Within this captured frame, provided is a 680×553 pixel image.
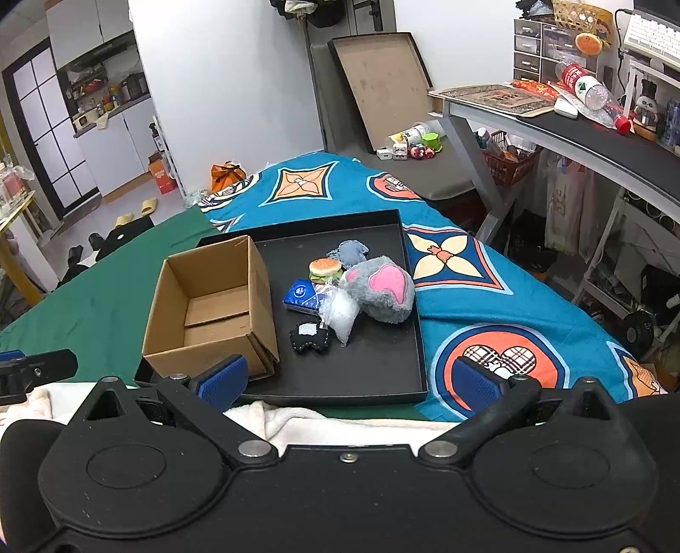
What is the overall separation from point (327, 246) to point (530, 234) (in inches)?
23.43

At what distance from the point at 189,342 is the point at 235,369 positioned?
1.262ft

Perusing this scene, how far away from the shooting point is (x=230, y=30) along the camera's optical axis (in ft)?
3.84

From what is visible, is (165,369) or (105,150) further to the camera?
(105,150)

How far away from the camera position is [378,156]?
91.6cm

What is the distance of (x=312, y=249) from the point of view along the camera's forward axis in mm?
564

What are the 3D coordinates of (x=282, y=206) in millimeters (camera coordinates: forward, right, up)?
(710, -152, 173)

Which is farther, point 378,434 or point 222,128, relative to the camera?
point 222,128

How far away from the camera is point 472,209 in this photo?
0.80 metres

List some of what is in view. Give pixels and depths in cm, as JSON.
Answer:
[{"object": "desk", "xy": [553, 123], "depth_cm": 34.9}, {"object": "burger toy", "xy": [325, 269], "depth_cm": 47.0}, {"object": "blue tissue pack", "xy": [303, 295], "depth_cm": 46.1}, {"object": "empty open cardboard box", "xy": [213, 311], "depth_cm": 47.8}, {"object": "blue-grey cloth", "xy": [352, 251], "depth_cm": 51.9}, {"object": "blue patterned bedspread", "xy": [489, 272], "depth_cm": 46.6}]

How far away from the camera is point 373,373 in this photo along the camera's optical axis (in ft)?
1.26

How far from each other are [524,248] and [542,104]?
42.2cm

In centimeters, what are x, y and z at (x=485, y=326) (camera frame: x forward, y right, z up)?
(40.6, 18.8, -6.3)

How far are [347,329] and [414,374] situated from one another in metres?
0.10

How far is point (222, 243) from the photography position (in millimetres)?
457

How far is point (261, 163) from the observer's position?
67.90 inches

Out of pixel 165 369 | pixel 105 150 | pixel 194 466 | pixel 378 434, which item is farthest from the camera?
pixel 105 150

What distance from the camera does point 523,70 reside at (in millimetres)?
533
